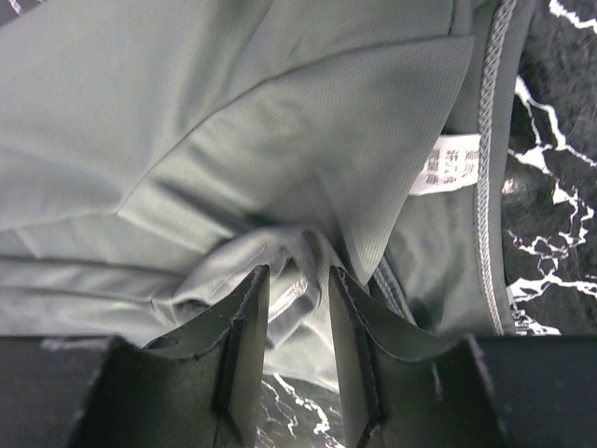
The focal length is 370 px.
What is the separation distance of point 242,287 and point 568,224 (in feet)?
0.43

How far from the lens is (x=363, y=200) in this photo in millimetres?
160

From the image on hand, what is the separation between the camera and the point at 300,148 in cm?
15.7

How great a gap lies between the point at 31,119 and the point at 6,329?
12.48 inches

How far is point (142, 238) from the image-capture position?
0.23m

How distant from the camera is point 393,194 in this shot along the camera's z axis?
0.15 m

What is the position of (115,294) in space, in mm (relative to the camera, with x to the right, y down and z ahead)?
(-138, 49, 267)

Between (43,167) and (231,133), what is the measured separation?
131 mm

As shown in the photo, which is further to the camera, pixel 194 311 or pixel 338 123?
pixel 194 311

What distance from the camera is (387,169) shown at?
0.474 ft

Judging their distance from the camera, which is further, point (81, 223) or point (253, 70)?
point (81, 223)

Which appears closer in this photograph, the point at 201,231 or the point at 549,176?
the point at 549,176

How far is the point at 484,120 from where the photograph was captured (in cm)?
13.0

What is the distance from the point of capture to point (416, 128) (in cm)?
12.6

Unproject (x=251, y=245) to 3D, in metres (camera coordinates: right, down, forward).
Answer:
(-0.024, 0.008, 0.170)

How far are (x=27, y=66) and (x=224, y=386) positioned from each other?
19.2 centimetres

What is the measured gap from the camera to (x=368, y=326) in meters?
0.09

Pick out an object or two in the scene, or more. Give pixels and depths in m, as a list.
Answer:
- white neck tag (443, 163): 0.142 m
- shirt (233, 112): 0.150 m
